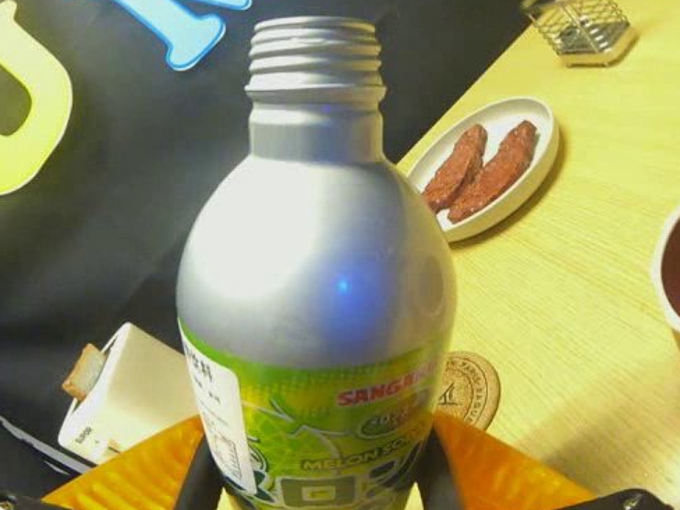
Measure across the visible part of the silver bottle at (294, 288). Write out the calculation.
Actual span ≈ 5.8 cm
Edges: (180, 263), (452, 323)
Span in pixels = √((452 - 180)² + (323 - 263)²) = 279 px
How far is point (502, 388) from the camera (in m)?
0.28
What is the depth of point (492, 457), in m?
0.10
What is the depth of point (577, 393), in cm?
22.8
